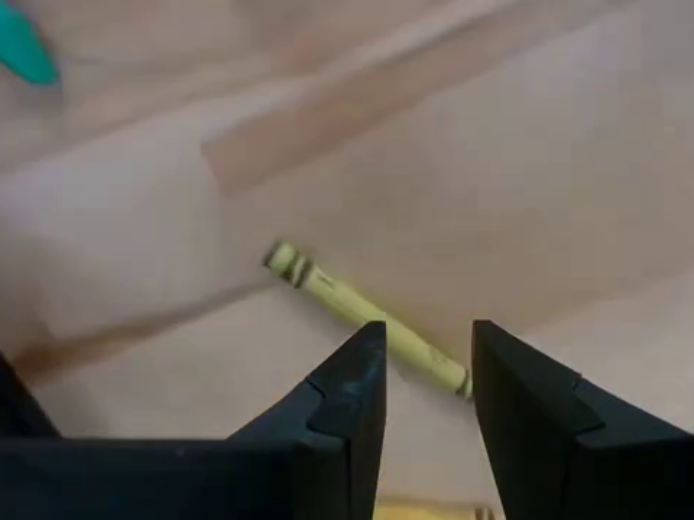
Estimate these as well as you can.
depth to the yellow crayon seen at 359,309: 0.133 metres
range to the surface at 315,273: 0.132 metres
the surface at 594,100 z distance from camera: 0.118 metres
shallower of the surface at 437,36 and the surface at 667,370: The surface at 437,36
